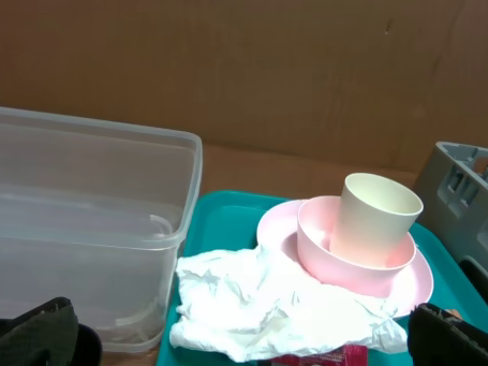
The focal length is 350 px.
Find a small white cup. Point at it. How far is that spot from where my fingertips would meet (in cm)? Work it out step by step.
Where the fingertips would meet: at (241, 318), depth ≈ 9.5 cm
Small white cup: at (389, 215), depth ≈ 31.1 cm
Forward = object depth − fingertip depth = 31.1 − 9.5 = 21.6 cm
Right of the fingertips ≈ 13.0 cm
Down from the fingertips ≈ -1.5 cm
Distance = √(forward² + right² + down²) = √(21.6² + 13.0² + (-1.5)²) = 25.3 cm
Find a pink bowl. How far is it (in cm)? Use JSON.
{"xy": [366, 279], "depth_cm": 31.7}
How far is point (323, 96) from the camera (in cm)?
58.3
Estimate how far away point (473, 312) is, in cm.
34.0
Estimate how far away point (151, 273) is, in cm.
23.2
